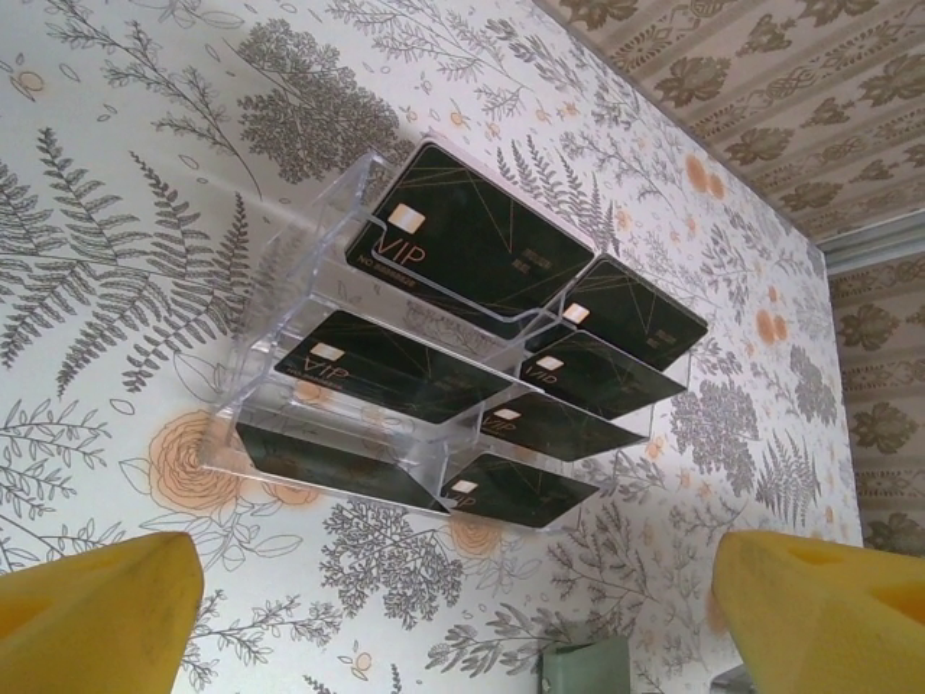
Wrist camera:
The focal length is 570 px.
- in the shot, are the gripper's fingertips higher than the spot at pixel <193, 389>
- no
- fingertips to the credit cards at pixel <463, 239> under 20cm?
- yes
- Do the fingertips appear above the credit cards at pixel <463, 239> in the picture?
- no
